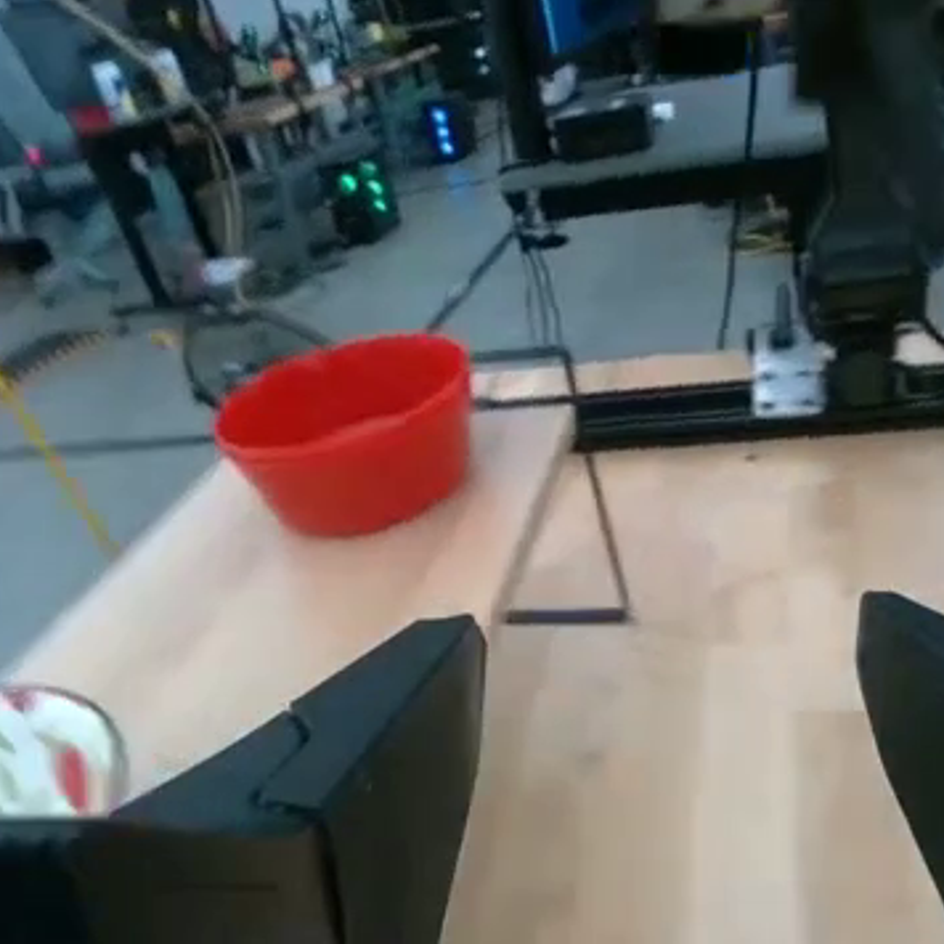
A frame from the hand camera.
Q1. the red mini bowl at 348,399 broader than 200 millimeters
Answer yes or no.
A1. No

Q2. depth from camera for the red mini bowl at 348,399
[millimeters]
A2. 438 millimeters

